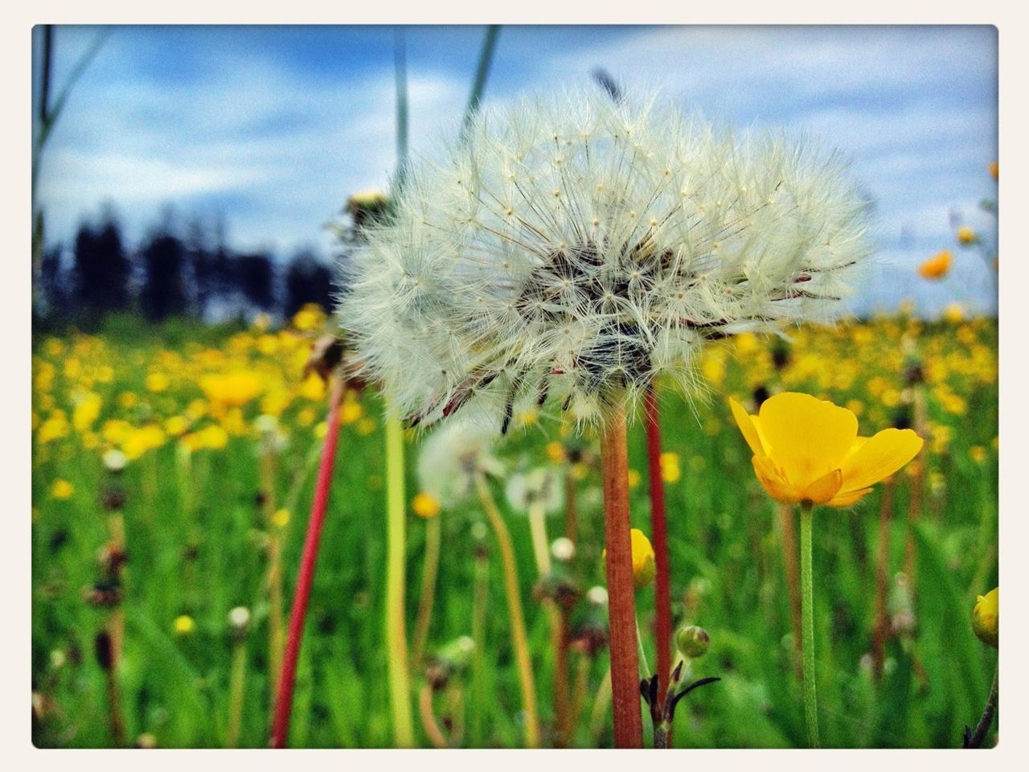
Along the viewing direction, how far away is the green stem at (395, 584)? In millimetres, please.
200
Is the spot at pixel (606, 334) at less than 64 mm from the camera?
Nope.
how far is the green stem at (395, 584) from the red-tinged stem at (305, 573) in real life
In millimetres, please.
27
